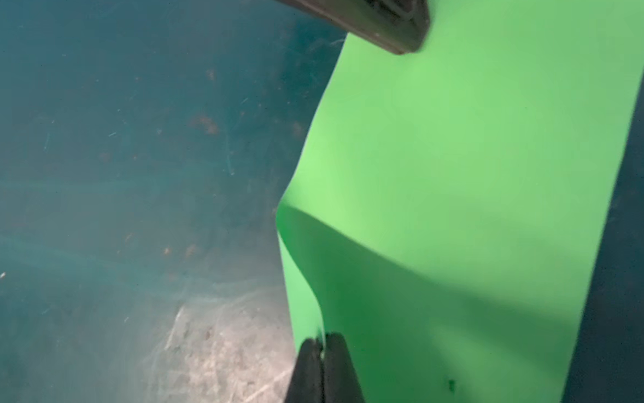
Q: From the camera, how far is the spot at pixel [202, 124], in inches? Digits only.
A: 6.6
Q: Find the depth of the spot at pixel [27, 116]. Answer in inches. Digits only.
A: 7.9
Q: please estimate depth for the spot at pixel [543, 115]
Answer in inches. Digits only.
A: 5.1
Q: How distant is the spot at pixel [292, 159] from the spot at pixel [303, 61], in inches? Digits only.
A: 1.7
